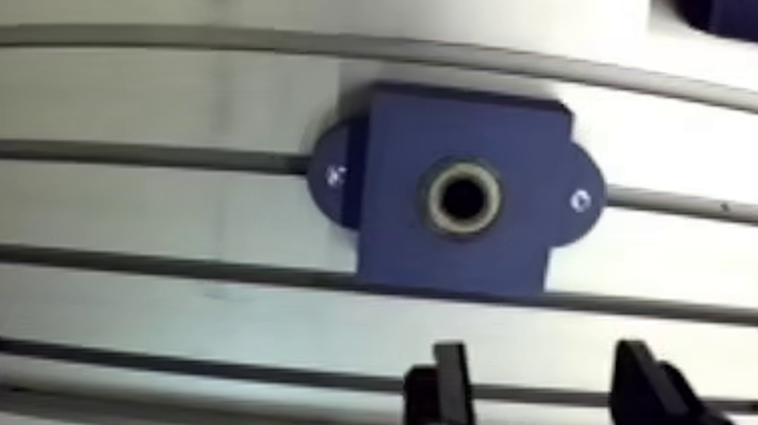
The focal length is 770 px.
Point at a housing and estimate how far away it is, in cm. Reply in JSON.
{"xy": [400, 233], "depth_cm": 29.1}
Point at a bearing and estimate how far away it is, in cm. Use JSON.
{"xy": [464, 173], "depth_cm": 27.9}
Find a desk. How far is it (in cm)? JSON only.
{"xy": [163, 131], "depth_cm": 29.6}
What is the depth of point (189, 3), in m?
0.274
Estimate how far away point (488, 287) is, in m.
0.301
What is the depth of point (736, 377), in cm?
35.2
